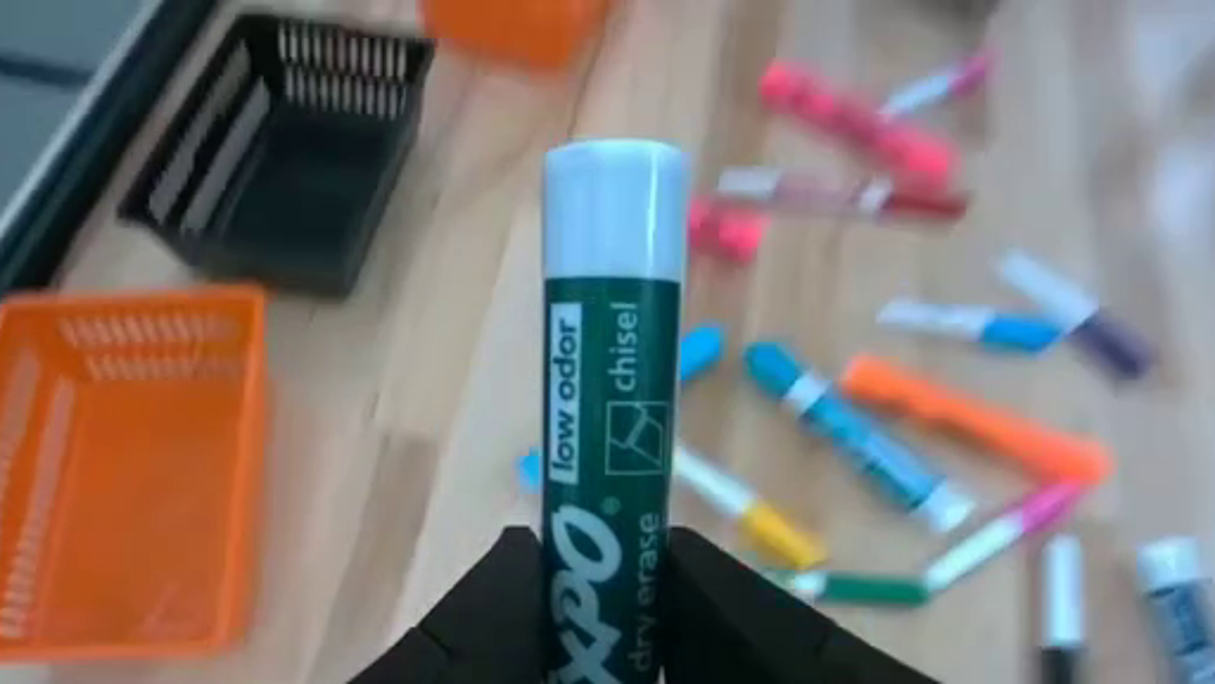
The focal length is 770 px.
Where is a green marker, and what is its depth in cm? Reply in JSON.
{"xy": [615, 179], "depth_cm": 8.8}
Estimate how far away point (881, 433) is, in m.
0.350
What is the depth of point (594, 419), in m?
0.091
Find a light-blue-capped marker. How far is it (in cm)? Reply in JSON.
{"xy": [1007, 331], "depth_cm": 38.3}
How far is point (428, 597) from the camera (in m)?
0.328
